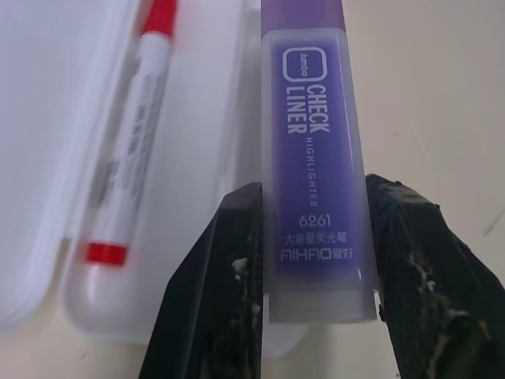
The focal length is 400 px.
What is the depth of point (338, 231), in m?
0.081
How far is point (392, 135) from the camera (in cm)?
16.5
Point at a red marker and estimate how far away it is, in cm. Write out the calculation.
Pixel: (114, 227)
Opposite edges: (122, 119), (155, 127)
Apparent size = sqrt((155 - 122)^2 + (127 - 119)^2) = 34 px
Physical size ≈ 1.3 cm
Distance from the camera = focal length * physical size / apparent size = 400 * 1.3 / 34 = 15.3 cm
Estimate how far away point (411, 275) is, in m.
0.066
